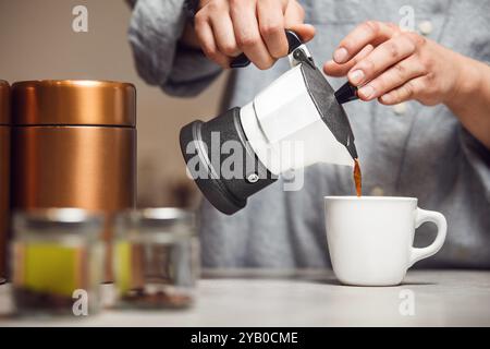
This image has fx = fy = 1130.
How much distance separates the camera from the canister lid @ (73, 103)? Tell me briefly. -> 98.7 cm from the camera.
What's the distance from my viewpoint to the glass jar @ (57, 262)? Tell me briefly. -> 79.7 cm, roughly.
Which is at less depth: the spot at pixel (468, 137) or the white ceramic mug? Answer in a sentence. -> The white ceramic mug is nearer the lens.
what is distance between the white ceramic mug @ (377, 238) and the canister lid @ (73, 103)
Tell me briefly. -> Approximately 29.2 cm.
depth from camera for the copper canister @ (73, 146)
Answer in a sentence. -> The copper canister @ (73, 146) sits about 98.5 cm away.
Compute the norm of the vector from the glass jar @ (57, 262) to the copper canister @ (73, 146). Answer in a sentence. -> They're about 20.8 cm apart.
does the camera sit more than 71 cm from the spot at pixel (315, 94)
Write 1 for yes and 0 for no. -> 1
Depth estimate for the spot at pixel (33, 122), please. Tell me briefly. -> Looks like 99.3 cm.
